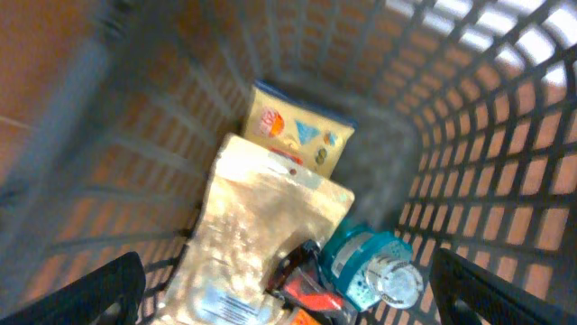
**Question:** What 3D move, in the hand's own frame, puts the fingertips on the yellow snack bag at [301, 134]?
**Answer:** 1.5 centimeters right, 5.6 centimeters down, 27.0 centimeters forward.

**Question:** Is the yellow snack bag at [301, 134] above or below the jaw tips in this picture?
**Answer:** Above.

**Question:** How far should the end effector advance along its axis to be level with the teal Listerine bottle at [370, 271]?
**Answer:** ~11.6 centimeters.

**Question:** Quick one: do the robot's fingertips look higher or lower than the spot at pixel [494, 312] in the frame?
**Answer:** Higher.

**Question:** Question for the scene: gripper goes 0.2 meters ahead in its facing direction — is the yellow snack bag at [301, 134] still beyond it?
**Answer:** Yes.

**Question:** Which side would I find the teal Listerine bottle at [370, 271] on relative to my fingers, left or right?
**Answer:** Right.

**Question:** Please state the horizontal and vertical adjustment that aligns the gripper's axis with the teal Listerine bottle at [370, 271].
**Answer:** 7.1 centimeters right, 12.4 centimeters down.

